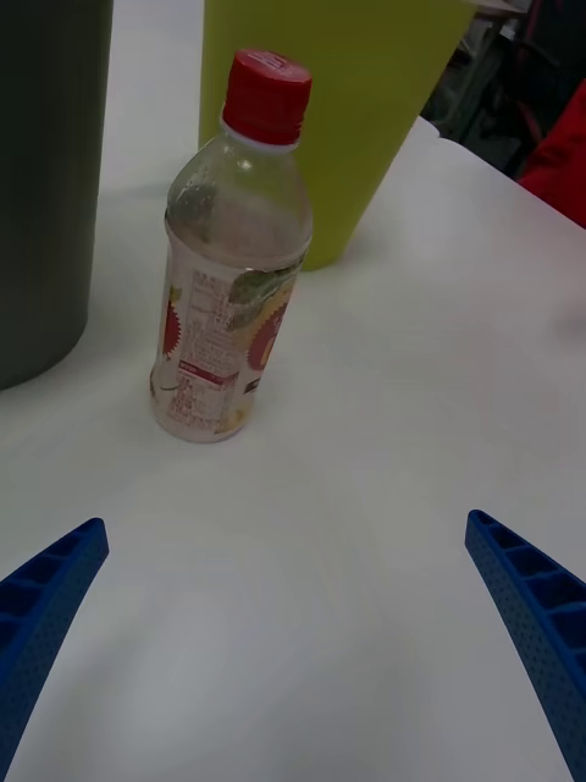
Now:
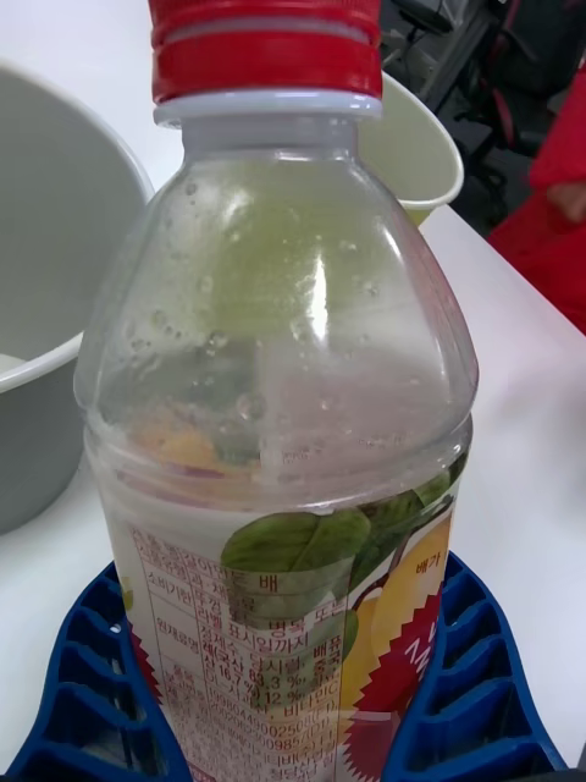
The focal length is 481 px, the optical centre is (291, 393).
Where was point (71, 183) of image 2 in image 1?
out of view
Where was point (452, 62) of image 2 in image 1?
[474, 86]
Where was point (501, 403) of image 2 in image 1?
[564, 320]
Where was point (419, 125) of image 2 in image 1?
out of view
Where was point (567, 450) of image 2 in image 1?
out of view
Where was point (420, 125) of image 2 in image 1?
out of view
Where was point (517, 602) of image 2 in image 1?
out of view
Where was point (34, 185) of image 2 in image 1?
out of view
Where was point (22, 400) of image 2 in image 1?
out of view
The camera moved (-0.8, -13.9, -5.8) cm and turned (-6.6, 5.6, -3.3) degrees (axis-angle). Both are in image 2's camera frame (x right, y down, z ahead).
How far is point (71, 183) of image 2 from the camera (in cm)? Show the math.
In image 1: out of view, so can't triangulate
Estimated depth ≈ 26.7 cm
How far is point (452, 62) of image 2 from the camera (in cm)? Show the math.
In image 1: (474, 86)
Lens distortion: small
With the camera's turn undone = (474, 86) rotated by (6.6, -5.6, 3.3) degrees = (454, 25)
Shift in y = 25 − 62 = -37 px
Pixels from centre = 25 − 393 = -368 px
Depth = (focal length × move down − pixels from centre × move ahead) ÷ shift = (481 × (-13.9) − (-368) × (-5.8)) ÷ (-37) = (-6685.9 − 2134.4) ÷ (-37) = -8820.3 ÷ (-37) = 238.4 cm
